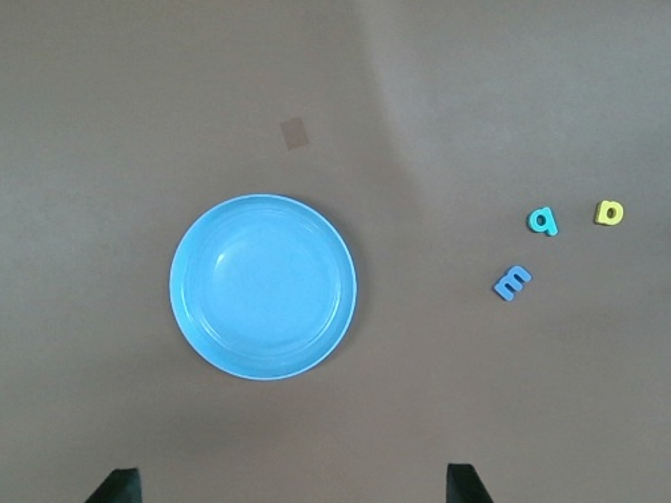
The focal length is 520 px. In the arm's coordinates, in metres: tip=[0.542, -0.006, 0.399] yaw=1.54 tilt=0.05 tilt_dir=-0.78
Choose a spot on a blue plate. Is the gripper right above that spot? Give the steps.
Blue plate: at (261, 286)
Going straight down, the gripper lands at: (333, 291)
Error right in the image ≈ -0.079 m
Error up in the image ≈ 0.006 m
Image right, in the arm's axes = (cos(yaw), sin(yaw)) = (cos(1.54), sin(1.54)) = (0.031, 1.000)
Image up, in the arm's axes = (-sin(yaw), cos(yaw)) = (-1.000, 0.031)
Move = error right × image right + error up × image up = -0.079 × (0.031, 1.000) + 0.006 × (-1.000, 0.031) = (-0.008, -0.079) m
New position = tip + move = (0.542, -0.006) + (-0.008, -0.079) = (0.534, -0.085) m
Distance to move = √((-0.008)² + (-0.079)²) = 0.079 m
Lined up (within 0.02 m)? 0.079 ≥ 0.02, so no
